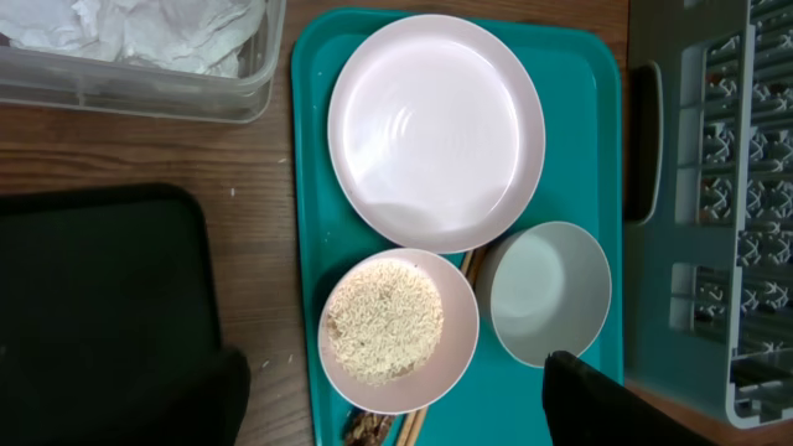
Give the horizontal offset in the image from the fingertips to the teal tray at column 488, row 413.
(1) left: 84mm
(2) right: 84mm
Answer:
(2)
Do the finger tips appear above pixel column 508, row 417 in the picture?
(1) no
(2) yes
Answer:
(2)
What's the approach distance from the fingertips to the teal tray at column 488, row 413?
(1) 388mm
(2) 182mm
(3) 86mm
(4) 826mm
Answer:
(2)
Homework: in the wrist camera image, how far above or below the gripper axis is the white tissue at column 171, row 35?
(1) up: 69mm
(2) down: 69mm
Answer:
(1)
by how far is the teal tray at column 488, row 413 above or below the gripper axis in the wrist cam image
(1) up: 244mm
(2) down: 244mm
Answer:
(2)
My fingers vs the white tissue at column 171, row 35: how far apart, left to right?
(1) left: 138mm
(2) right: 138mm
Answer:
(1)
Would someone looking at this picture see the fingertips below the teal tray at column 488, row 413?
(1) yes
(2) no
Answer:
(2)
